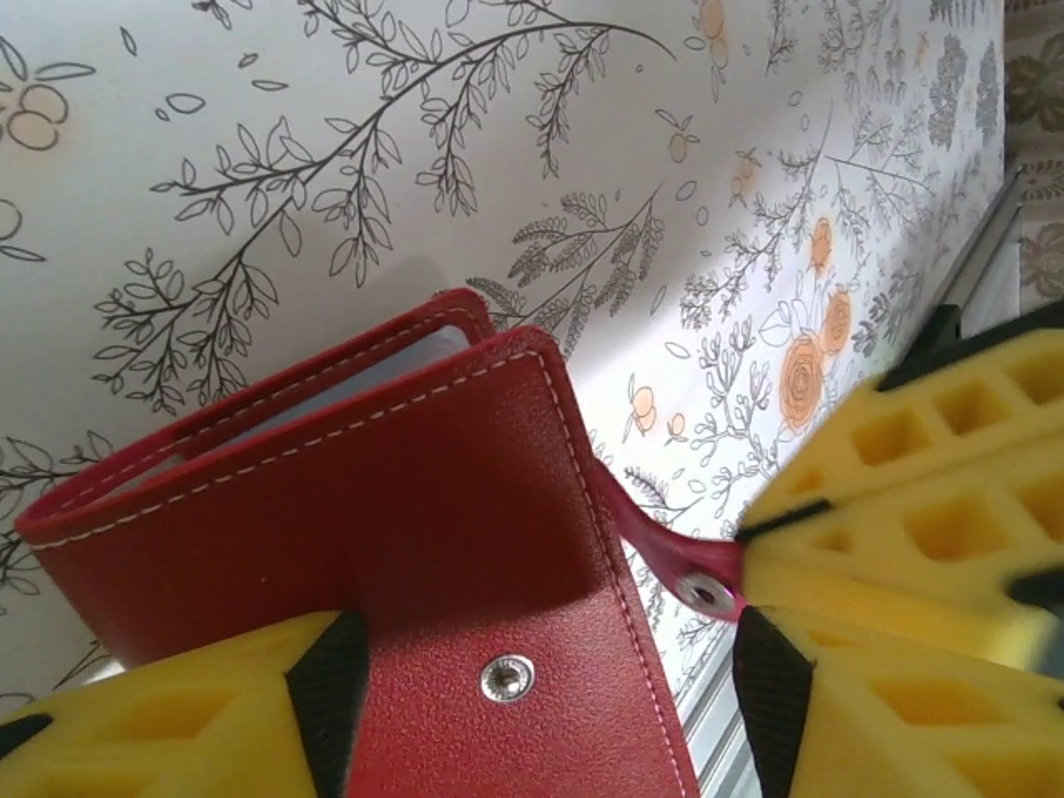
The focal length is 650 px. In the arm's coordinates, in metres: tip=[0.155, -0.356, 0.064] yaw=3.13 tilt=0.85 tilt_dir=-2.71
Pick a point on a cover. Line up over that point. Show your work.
Cover: at (449, 517)
Where the gripper would land: (514, 620)
Gap right in the picture ≈ -0.010 m
Gap up in the picture ≈ 0.018 m
Picture right, in the arm's axes = (cos(yaw), sin(yaw)) = (cos(3.13), sin(3.13)) = (-1.000, 0.012)
Picture up, in the arm's axes = (-sin(yaw), cos(yaw)) = (-0.012, -1.000)
Move = gap right × picture right + gap up × picture up = -0.010 × (-1.000, 0.012) + 0.018 × (-0.012, -1.000) = (0.010, -0.018) m
Goal = tip + move = (0.155, -0.356) + (0.010, -0.018) = (0.165, -0.374) m
Length of the move = √(0.010² + (-0.018)²) = 0.021 m
Lined up already (within 0.02 m)? 0.021 ≥ 0.02, so no
